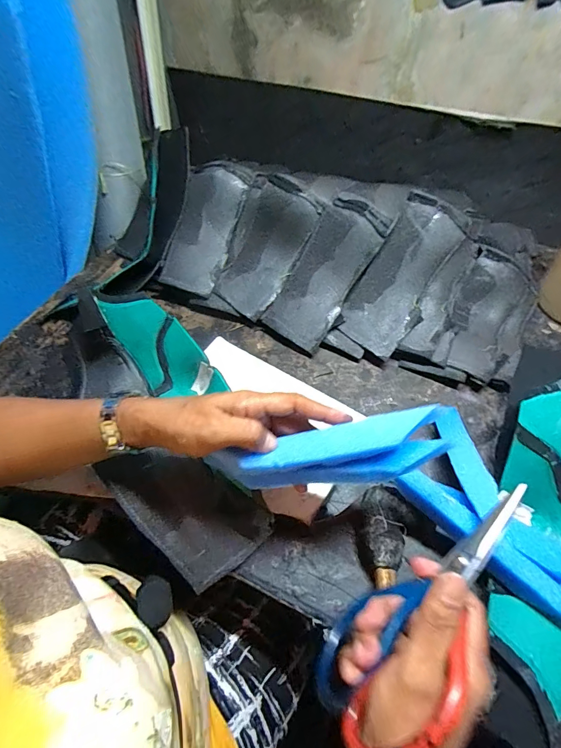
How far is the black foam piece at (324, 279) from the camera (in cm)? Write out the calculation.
Edges: (379, 185), (285, 340)
Real span ≈ 23.8 cm
Apparent span = sqrt((379 - 285)^2 + (340 - 185)^2) = 181 px
Focal length ≈ 370 px
Depth = focal length * real span / apparent span = 370 * 23.8 / 181 = 48.7 cm
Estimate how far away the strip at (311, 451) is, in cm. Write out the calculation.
Edges: (205, 462), (439, 407)
Real span ≈ 18.5 cm
Apparent span = sqrt((439 - 205)^2 + (462 - 407)^2) = 240 px
Depth = focal length * real span / apparent span = 370 * 18.5 / 240 = 28.5 cm
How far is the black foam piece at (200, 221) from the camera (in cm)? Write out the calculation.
Edges: (227, 161), (183, 291)
Real span ≈ 19.8 cm
Apparent span = sqrt((227 - 183)^2 + (291 - 161)^2) = 137 px
Depth = focal length * real span / apparent span = 370 * 19.8 / 137 = 53.5 cm
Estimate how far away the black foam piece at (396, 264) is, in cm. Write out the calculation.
Edges: (446, 202), (359, 345)
Real span ≈ 21.3 cm
Apparent span = sqrt((446 - 359)^2 + (345 - 202)^2) = 167 px
Depth = focal length * real span / apparent span = 370 * 21.3 / 167 = 47.2 cm
